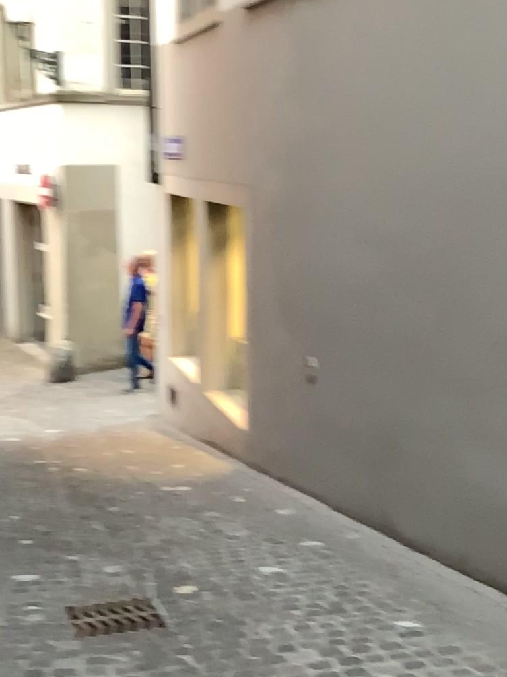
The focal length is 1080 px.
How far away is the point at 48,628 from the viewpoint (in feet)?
14.0

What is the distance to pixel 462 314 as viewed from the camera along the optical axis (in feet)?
15.7

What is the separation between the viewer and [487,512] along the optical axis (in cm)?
466

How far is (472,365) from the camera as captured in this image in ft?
15.6

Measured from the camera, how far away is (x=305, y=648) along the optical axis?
3953mm
